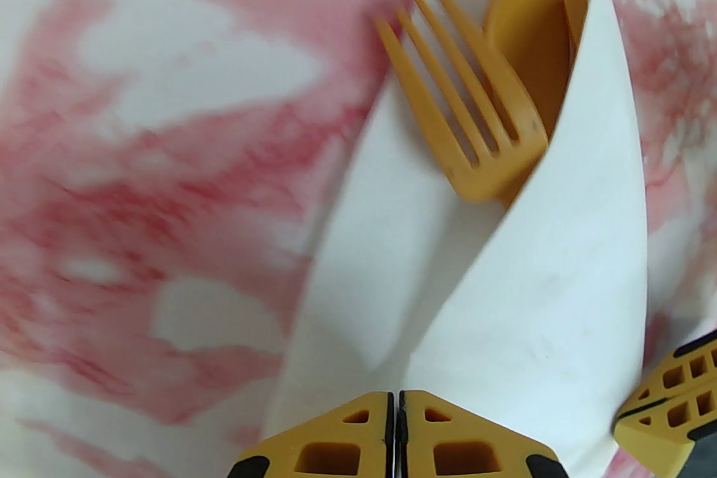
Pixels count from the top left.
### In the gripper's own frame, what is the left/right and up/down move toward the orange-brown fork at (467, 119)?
Right by 0.02 m, up by 0.06 m.

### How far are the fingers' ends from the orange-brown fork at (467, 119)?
0.07 m.

